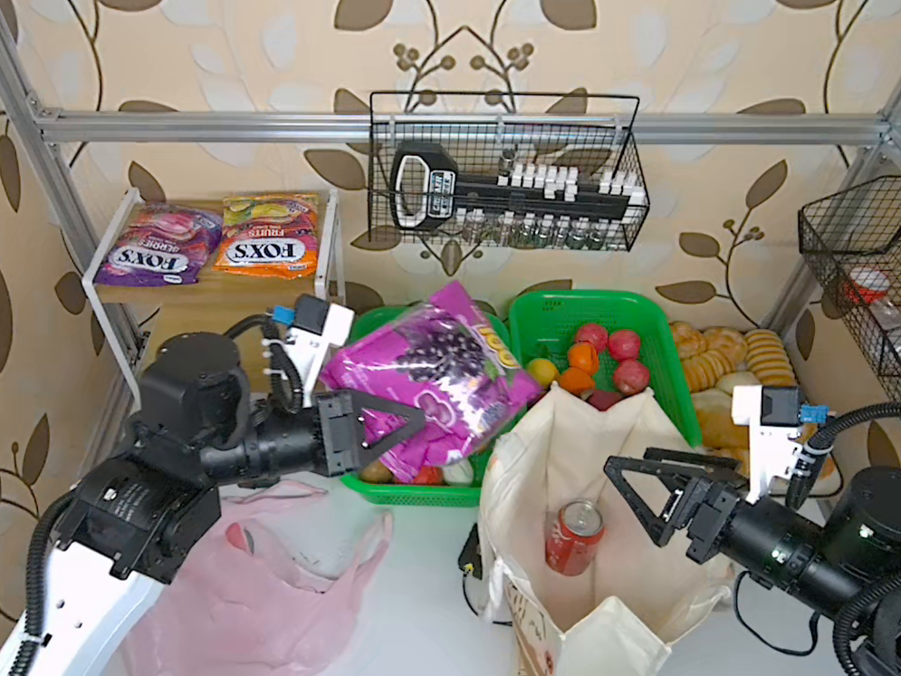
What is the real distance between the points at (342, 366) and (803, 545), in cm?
37.3
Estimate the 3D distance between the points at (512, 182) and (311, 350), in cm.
43.2
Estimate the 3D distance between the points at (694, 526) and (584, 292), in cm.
70.0
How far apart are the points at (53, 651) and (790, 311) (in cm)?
121.3
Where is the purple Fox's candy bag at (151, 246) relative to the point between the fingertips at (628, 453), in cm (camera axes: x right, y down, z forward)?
-51.9, -24.5, 25.8
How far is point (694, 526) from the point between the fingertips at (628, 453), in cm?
8.1
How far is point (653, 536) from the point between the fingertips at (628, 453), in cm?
9.7
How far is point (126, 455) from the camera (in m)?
0.485
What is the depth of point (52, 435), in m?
1.008
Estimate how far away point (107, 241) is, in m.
0.852
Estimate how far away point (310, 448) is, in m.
0.527
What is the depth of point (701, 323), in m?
1.208
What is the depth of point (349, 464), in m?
0.536
